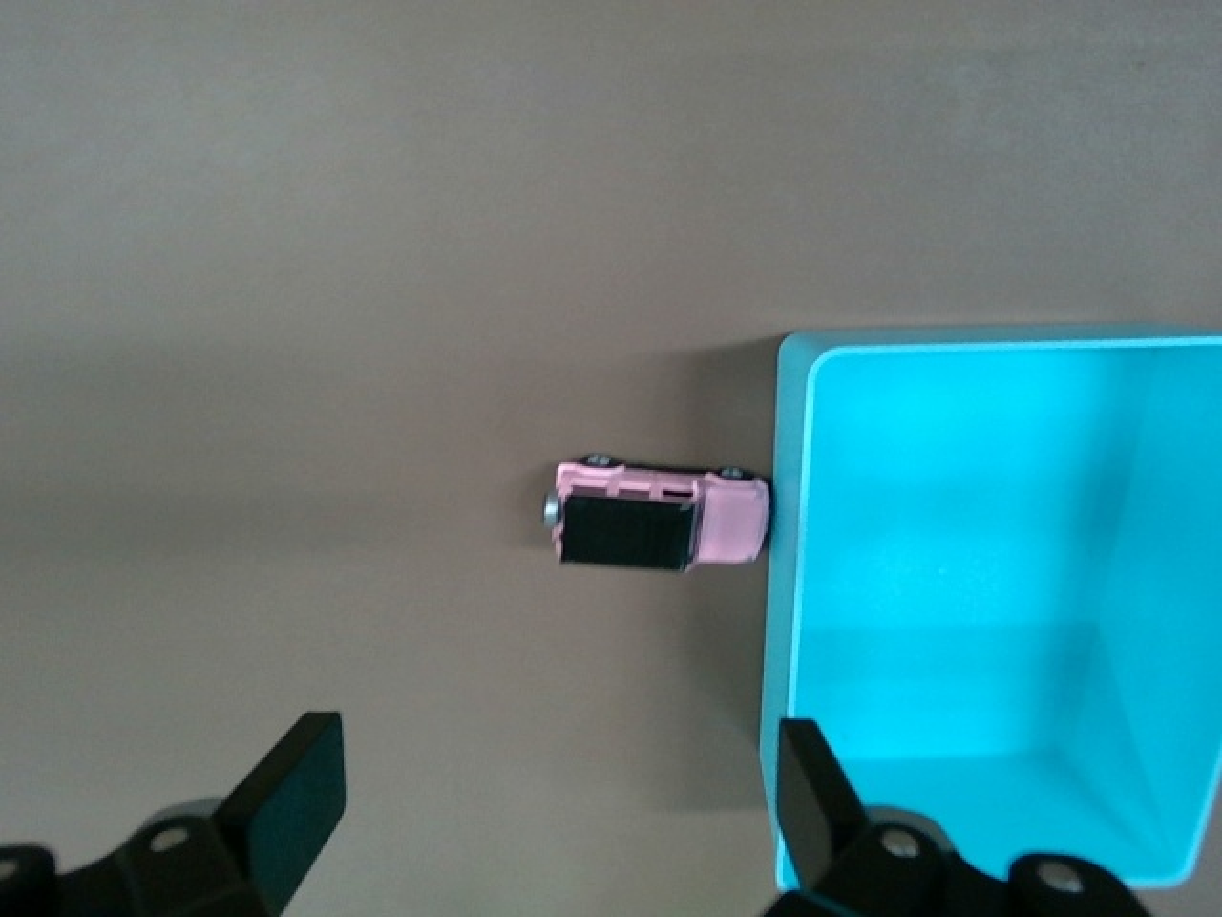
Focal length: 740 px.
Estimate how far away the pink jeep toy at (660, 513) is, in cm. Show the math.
Physical size ≈ 13.0 cm
Edge pixels: (544, 504), (769, 523)
Size in pixels = √((769 − 544)² + (523 − 504)²) = 226 px
Depth = focal length × physical size ÷ size in pixels = 740 × 13.0 ÷ 226 = 42.6 cm
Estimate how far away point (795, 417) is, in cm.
35.6
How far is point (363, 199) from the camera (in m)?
0.389
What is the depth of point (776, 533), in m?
0.428
